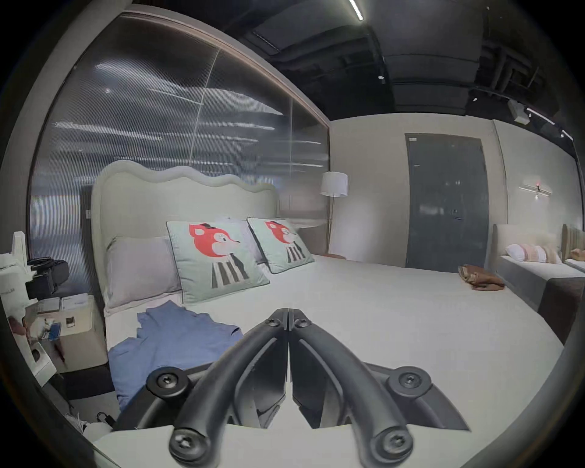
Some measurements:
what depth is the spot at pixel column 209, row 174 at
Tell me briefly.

About 1.120 metres.

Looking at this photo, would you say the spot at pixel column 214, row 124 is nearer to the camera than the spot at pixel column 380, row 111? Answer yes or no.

Yes.

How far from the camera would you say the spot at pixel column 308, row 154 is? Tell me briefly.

About 2.323 metres from the camera.

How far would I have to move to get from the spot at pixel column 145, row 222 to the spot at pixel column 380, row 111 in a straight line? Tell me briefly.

Roughly 3.519 metres.

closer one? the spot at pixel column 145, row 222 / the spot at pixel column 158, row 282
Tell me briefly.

Going with the spot at pixel column 158, row 282.

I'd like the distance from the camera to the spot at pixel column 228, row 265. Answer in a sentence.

It's 0.693 metres away.

